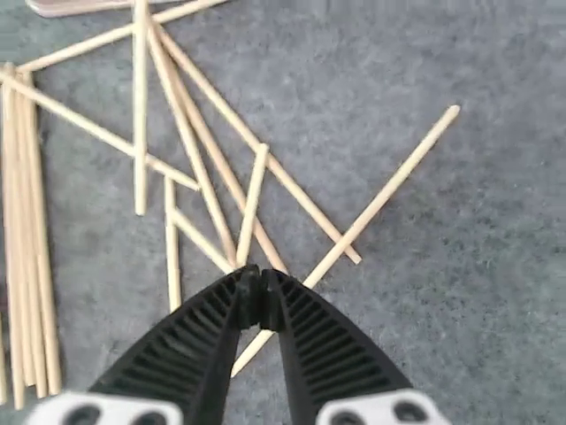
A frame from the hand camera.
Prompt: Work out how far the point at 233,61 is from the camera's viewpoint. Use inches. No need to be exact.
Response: It's roughly 10 inches from the lens.

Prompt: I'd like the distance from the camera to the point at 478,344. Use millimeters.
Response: Its depth is about 211 millimeters.

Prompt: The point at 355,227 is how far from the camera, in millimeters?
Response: Close to 221 millimeters.

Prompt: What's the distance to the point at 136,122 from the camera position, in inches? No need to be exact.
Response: It's 10 inches away.

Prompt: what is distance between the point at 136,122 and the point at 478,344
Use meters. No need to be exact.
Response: Close to 0.23 meters.

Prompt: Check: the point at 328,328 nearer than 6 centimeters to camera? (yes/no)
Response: No.

